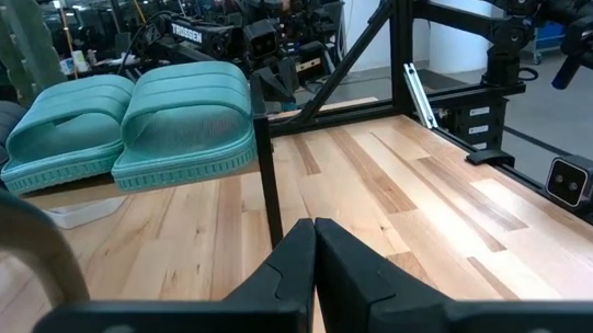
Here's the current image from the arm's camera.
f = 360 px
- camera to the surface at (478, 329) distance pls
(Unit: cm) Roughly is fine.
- around 4 centimeters
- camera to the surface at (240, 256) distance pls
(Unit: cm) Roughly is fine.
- around 41 centimeters
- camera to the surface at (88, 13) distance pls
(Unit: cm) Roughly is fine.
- around 384 centimeters
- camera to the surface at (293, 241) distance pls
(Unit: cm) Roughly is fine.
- around 8 centimeters
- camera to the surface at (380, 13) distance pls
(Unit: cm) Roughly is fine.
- around 71 centimeters
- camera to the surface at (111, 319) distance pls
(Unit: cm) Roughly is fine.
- around 3 centimeters
